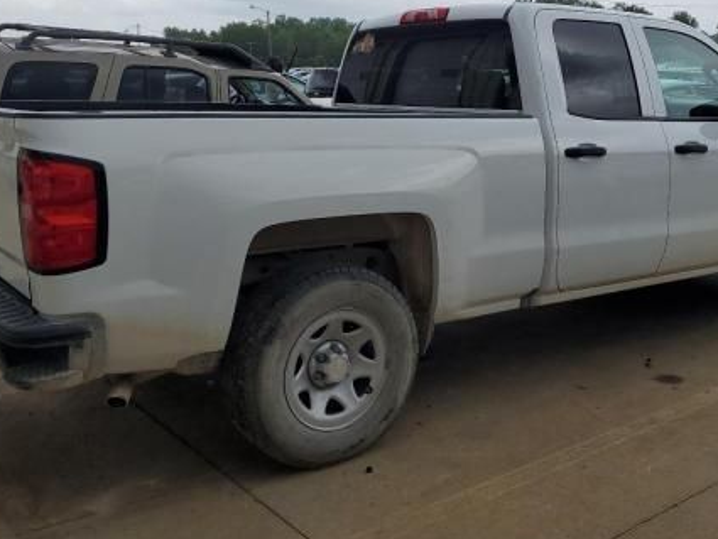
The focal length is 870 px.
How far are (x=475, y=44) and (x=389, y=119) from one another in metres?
1.13

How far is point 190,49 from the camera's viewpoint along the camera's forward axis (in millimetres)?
7986

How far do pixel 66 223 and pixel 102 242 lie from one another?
0.41 feet

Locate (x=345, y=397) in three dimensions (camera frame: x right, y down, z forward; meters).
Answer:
(-0.05, 0.53, 3.63)

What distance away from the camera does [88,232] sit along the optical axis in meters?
2.89

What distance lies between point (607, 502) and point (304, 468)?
1202 millimetres

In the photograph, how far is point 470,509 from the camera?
3298 mm

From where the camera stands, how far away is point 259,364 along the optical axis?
130 inches

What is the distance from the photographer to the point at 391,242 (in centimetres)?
389

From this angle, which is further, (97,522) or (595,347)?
(595,347)

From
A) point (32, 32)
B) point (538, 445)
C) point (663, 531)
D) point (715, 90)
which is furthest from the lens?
point (32, 32)

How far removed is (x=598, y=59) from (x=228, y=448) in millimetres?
2642

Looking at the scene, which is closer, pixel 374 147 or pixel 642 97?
pixel 374 147

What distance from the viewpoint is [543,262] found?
13.4 feet

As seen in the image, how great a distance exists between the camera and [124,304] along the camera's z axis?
118 inches

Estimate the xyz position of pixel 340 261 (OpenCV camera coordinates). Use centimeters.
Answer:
(-8, -4, 371)

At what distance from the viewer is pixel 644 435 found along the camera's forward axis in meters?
3.90

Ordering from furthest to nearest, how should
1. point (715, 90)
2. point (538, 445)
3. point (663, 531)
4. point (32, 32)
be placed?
point (32, 32)
point (715, 90)
point (538, 445)
point (663, 531)

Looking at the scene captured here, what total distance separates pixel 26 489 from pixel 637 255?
3058 millimetres

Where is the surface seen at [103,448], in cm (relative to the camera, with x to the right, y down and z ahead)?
(-111, 78, 388)

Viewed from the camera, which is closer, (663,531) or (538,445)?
(663,531)

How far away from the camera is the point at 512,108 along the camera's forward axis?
13.7ft

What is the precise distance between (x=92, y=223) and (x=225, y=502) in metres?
1.22
